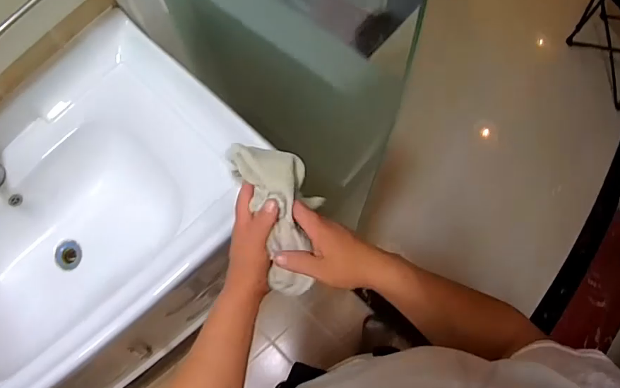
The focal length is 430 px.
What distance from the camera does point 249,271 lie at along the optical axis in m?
0.465

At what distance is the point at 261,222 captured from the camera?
47.2cm

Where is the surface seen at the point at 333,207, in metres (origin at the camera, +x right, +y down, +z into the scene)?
(0.063, 0.036, 1.158)

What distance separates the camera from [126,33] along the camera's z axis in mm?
722

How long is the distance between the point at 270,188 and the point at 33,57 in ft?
1.811

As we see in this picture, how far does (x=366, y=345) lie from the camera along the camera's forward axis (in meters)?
1.362

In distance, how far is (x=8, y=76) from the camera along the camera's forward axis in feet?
2.107

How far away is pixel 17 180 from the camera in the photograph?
0.702 meters

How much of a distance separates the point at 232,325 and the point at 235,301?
1.11 inches

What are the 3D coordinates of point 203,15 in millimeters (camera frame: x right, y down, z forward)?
(-208, -362, 806)

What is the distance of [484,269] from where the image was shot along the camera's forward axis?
197.2 cm

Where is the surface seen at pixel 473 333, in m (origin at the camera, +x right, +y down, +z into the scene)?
(0.174, 0.146, 0.411)

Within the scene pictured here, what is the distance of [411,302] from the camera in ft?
1.436

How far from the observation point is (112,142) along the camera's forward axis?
0.746 meters
